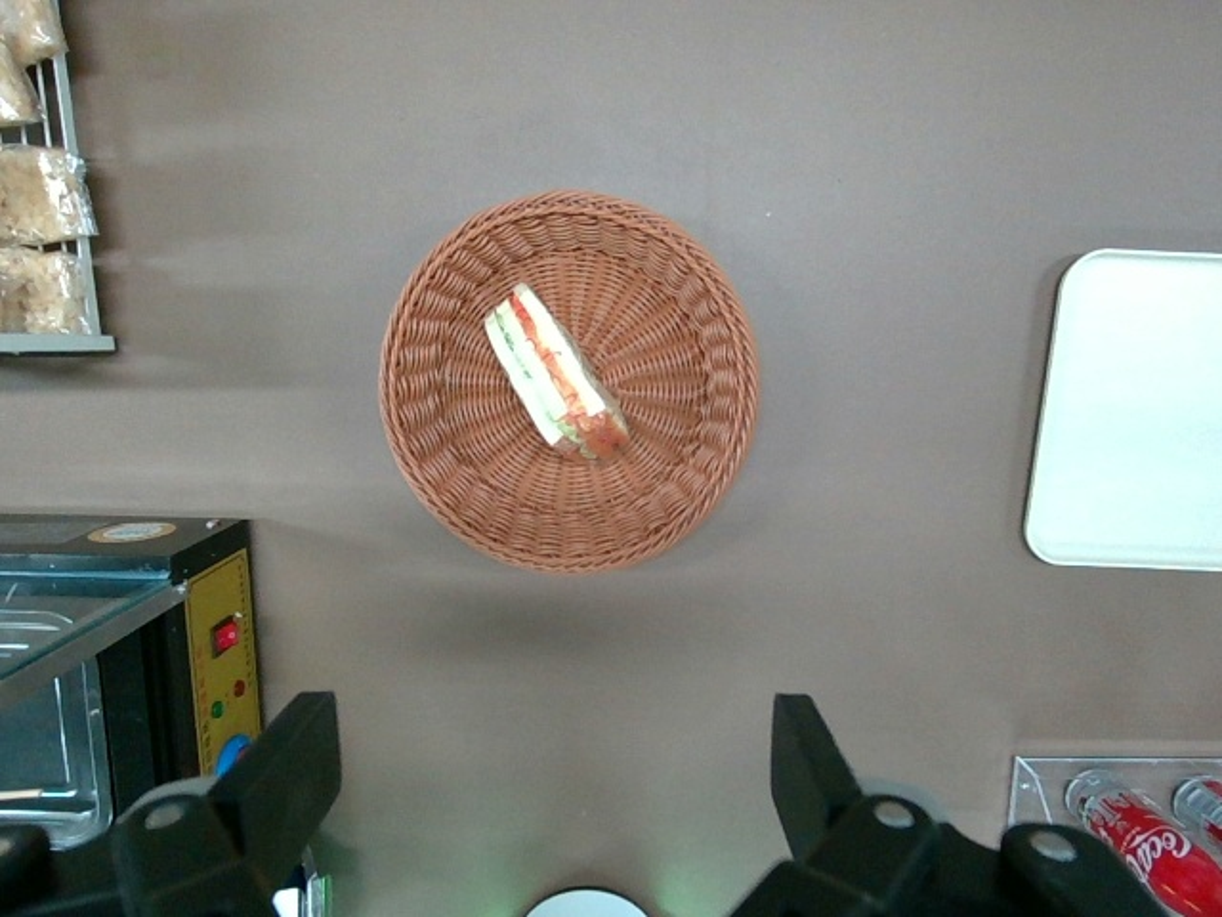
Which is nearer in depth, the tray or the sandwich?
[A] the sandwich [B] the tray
A
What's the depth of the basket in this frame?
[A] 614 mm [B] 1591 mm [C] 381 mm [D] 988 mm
A
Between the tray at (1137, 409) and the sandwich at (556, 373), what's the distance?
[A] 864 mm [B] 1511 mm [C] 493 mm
C
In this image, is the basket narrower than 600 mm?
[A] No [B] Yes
B
